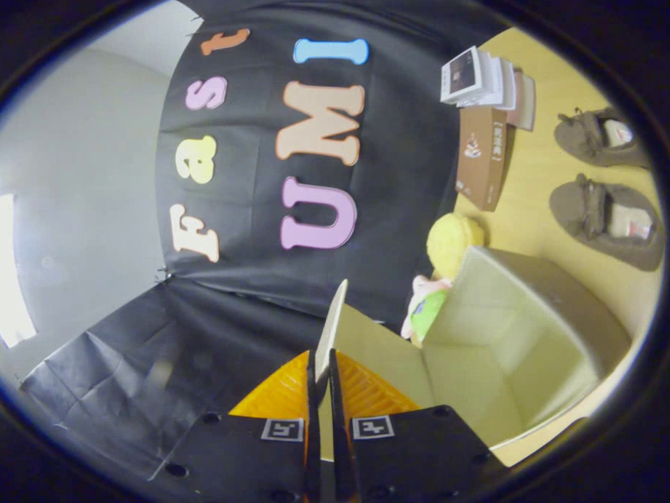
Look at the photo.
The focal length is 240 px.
true distance the spot at 298,108 to the spot at 310,280: 833 mm
true distance the spot at 315,140 to the spot at 448,186: 532 mm
true distance the spot at 221,121 to the spot at 391,231: 884 mm
the spot at 391,231 depth estimate: 918 mm
farther object (the spot at 221,121 | the spot at 186,284): the spot at 186,284
